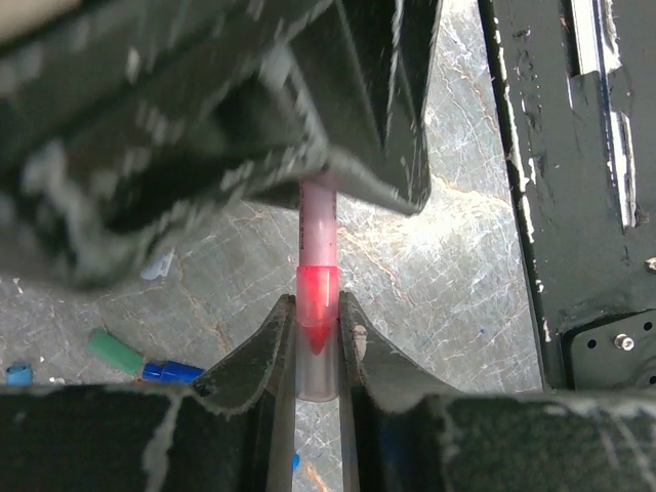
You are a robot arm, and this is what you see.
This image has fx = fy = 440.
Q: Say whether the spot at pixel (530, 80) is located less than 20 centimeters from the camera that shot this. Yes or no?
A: no
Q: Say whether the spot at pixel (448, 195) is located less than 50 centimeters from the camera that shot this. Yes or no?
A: yes
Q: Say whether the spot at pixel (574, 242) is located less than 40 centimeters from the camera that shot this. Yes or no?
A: yes
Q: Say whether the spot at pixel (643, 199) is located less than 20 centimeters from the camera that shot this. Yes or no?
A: no
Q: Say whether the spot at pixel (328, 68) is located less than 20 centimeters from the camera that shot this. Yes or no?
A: yes
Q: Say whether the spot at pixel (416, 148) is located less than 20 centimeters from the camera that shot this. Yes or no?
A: yes
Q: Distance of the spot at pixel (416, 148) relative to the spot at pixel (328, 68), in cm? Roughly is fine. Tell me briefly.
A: About 5 centimeters.
